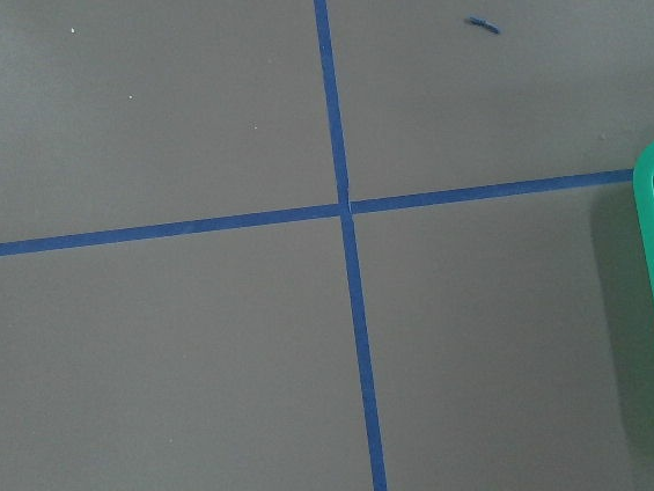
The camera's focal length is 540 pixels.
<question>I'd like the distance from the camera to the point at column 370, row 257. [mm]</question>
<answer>About 429 mm</answer>
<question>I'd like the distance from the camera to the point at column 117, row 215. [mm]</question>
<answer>About 436 mm</answer>
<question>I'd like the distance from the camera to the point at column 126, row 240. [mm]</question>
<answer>About 434 mm</answer>
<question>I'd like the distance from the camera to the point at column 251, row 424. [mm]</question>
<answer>About 418 mm</answer>
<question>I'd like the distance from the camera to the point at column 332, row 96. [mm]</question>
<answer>About 442 mm</answer>
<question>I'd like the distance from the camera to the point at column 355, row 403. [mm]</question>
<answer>About 418 mm</answer>
